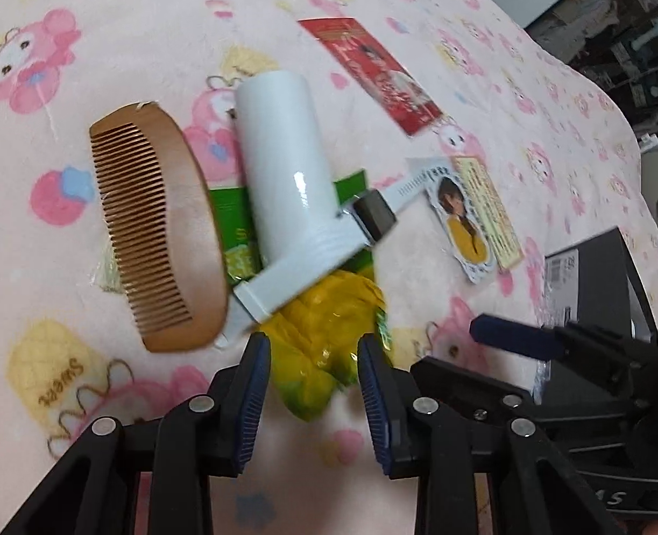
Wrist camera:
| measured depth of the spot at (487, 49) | 44.3 cm |
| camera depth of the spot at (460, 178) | 25.5 cm |
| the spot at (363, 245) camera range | 14.5 cm |
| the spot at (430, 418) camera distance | 7.3 cm |
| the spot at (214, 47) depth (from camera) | 16.6 cm |
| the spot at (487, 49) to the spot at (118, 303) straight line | 63.7 cm |
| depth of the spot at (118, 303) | 11.5 cm |
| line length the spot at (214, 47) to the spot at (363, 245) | 15.6 cm |
